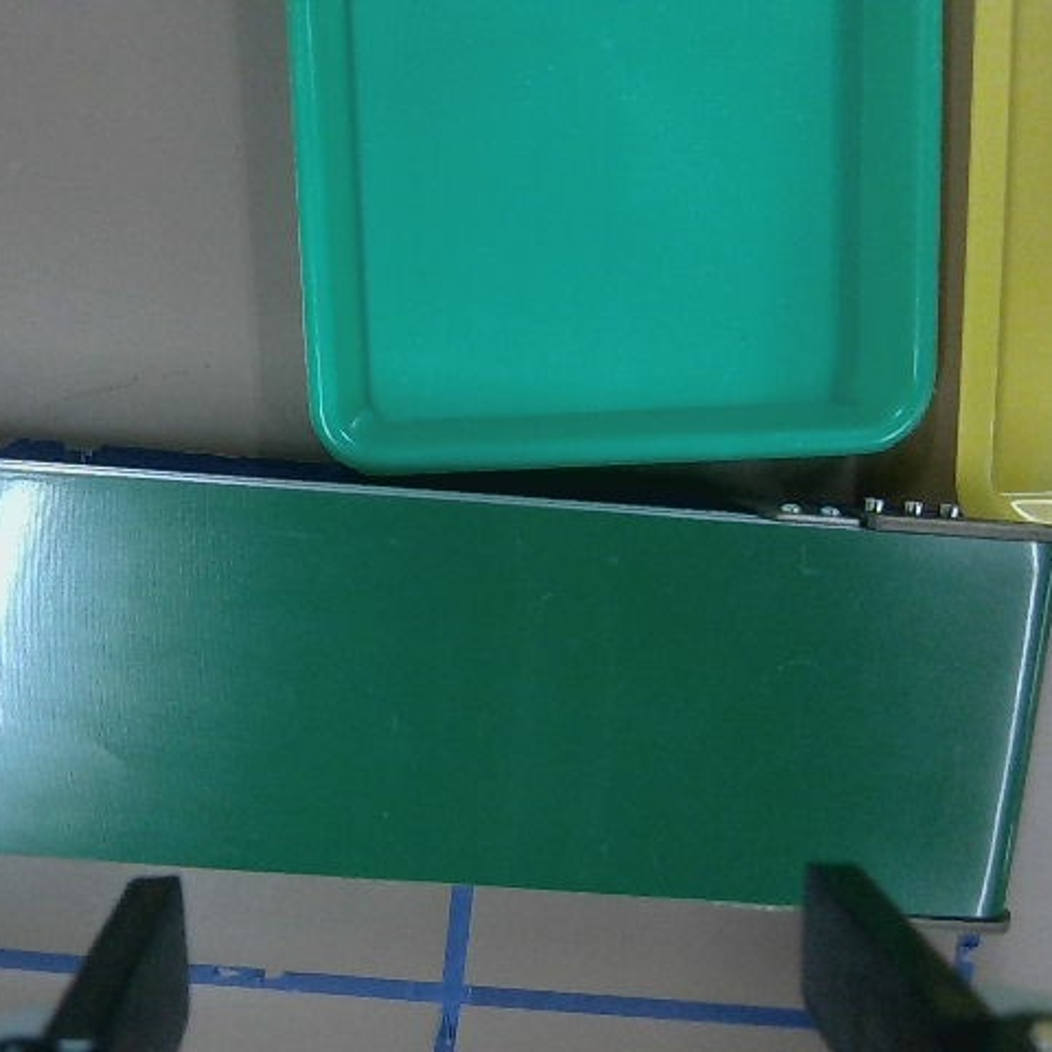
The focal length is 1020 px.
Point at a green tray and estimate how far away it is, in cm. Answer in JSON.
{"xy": [614, 231], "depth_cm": 42.2}
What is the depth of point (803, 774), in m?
0.390
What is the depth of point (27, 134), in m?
0.422
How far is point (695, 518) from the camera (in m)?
0.374
